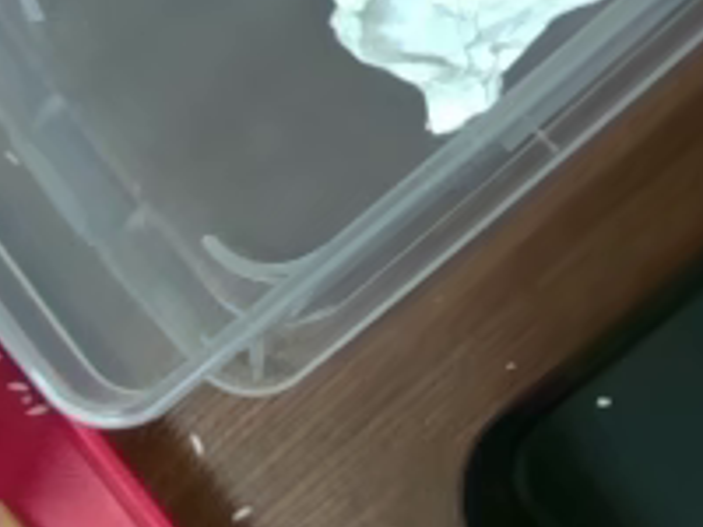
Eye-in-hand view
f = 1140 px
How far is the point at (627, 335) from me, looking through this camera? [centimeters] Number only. 30.9
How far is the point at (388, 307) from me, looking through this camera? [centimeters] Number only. 32.7
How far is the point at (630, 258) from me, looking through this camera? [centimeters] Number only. 31.3
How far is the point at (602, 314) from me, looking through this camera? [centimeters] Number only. 31.5
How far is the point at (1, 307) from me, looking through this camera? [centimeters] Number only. 24.7
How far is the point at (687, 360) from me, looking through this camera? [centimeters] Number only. 30.9
